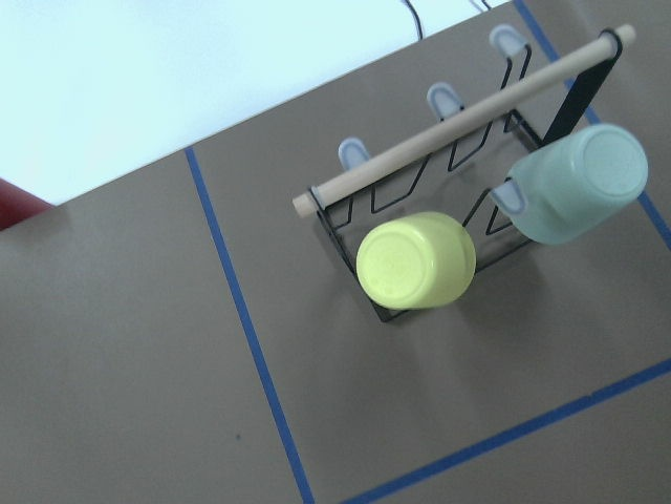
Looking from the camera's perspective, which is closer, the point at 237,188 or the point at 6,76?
the point at 237,188

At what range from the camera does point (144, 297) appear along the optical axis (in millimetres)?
521

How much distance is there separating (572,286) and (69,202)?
1.813ft

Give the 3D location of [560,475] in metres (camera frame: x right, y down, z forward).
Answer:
(0.192, 0.189, 0.415)

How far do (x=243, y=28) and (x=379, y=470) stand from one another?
625mm

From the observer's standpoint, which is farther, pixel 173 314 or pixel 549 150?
pixel 173 314

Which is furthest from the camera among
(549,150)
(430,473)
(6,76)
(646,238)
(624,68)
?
(6,76)

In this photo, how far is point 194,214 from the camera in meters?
0.540

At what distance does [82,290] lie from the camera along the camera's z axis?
21.06 inches

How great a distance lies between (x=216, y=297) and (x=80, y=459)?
207 millimetres

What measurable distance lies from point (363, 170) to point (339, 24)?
0.454 metres

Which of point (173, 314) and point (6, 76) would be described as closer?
point (173, 314)

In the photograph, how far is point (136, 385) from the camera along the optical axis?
19.50 inches

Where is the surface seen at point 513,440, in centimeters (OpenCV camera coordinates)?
(15.6, 16.4, 42.8)

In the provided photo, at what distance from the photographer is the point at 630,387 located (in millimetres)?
427

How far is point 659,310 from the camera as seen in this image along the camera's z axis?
1.444 ft

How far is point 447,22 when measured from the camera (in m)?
0.675

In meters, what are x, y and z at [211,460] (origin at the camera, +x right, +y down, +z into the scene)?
(-0.119, 0.197, 0.464)

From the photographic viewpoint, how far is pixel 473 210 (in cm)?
48.7

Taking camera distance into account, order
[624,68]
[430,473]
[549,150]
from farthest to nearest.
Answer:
[624,68]
[430,473]
[549,150]

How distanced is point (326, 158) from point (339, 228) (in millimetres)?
85

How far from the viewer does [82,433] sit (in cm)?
49.1

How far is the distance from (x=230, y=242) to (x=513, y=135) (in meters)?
0.319
